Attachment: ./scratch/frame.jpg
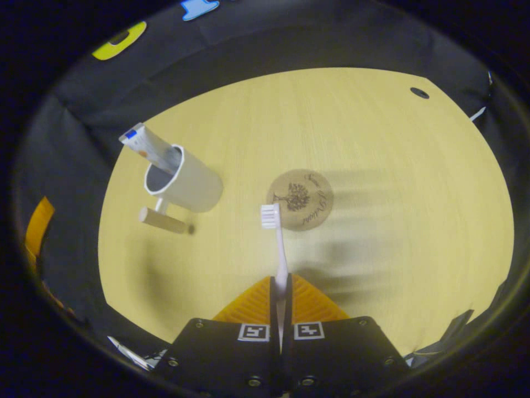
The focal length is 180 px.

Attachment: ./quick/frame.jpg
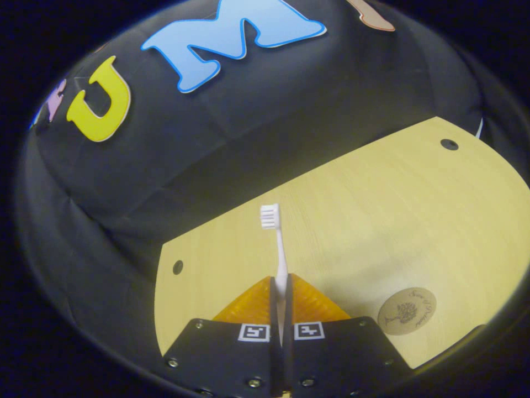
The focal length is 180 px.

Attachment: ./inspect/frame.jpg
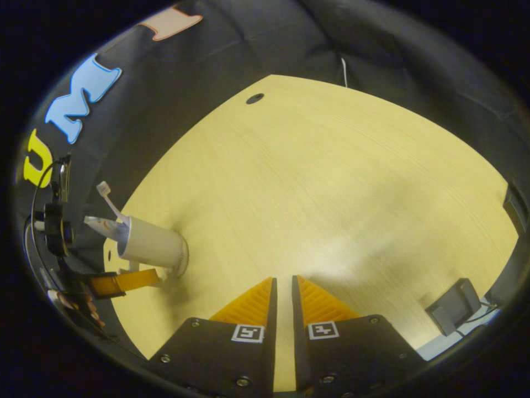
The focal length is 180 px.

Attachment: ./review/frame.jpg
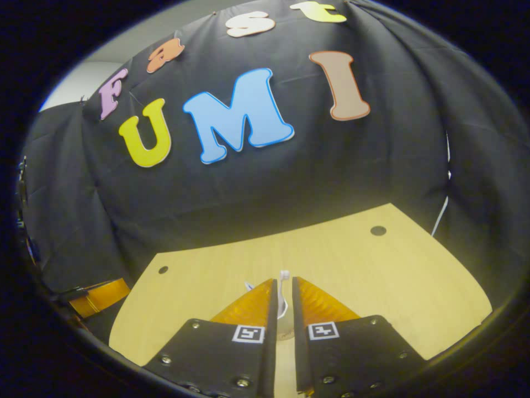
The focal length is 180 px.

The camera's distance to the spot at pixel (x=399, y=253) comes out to 0.368 metres.
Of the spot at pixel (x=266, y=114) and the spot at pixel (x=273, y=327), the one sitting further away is the spot at pixel (x=266, y=114).
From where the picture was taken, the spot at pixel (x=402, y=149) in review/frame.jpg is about 0.490 metres away.
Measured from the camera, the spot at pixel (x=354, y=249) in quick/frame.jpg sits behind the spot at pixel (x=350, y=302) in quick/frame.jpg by 0.062 metres.
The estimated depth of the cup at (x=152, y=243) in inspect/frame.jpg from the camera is 0.229 metres.
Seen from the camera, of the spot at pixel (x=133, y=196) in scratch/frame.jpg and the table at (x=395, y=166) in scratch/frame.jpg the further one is the spot at pixel (x=133, y=196) in scratch/frame.jpg.
